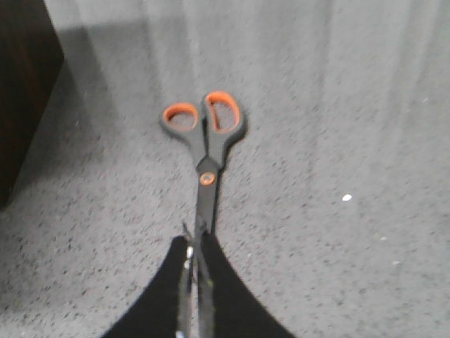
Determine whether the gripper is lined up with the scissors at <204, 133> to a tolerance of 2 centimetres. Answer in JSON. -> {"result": false}
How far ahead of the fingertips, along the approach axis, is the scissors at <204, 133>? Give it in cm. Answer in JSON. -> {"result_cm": 23.7}
